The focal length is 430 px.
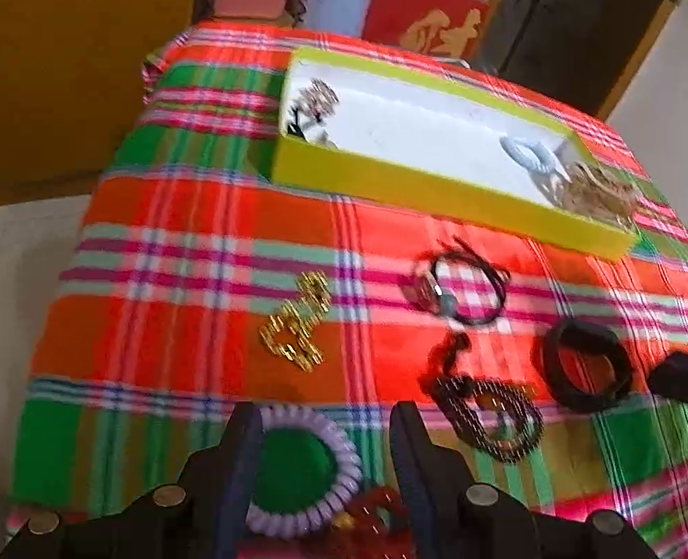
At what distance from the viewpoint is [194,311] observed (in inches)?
7.13

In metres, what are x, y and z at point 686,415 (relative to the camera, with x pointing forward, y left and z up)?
(0.223, -0.246, -0.092)

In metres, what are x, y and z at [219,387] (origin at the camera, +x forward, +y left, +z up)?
(0.164, 0.050, -0.043)

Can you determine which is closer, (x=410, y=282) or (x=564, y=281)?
(x=410, y=282)

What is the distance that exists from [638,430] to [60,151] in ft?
3.195

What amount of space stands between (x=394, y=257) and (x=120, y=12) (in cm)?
66.2

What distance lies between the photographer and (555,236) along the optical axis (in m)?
0.278

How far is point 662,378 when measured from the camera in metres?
0.172

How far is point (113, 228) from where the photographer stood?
19.6 cm

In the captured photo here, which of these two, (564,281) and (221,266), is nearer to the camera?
(221,266)

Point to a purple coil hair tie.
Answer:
[301,470]

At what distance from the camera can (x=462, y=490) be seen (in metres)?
0.079

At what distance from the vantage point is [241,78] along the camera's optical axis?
32.0cm

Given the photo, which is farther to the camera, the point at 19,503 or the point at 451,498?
the point at 19,503

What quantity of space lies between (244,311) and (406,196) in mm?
123

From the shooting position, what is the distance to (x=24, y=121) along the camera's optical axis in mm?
620

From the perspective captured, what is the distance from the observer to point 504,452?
0.580 feet

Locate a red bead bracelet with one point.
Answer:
[369, 533]
